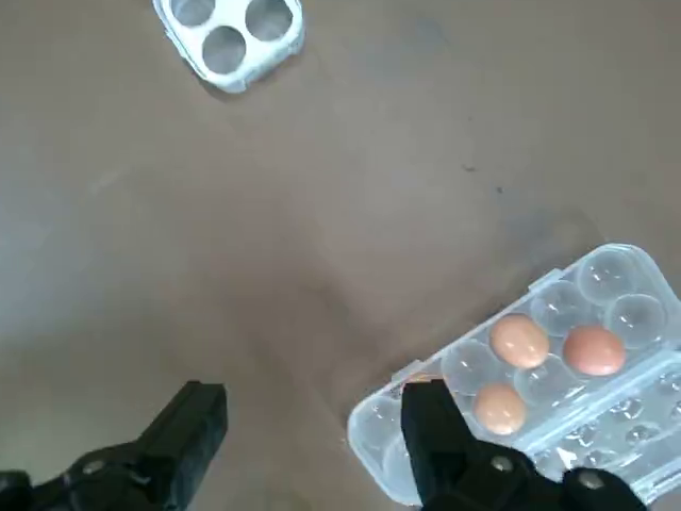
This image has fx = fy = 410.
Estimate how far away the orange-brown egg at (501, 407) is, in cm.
35.8
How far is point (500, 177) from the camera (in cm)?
37.5
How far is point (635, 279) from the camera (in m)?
0.36
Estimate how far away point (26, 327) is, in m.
0.41
